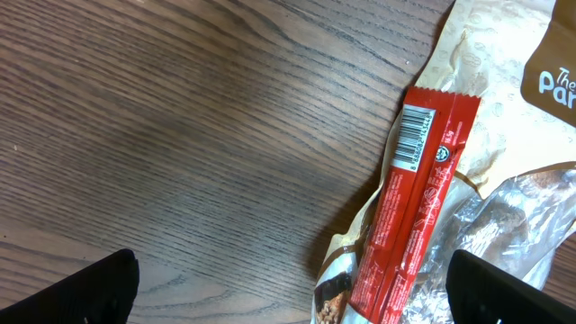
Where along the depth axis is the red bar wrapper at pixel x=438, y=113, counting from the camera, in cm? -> It's 14.4 cm away.
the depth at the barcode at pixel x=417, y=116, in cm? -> About 14.8 cm.
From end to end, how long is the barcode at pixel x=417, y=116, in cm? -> 3.2 cm.
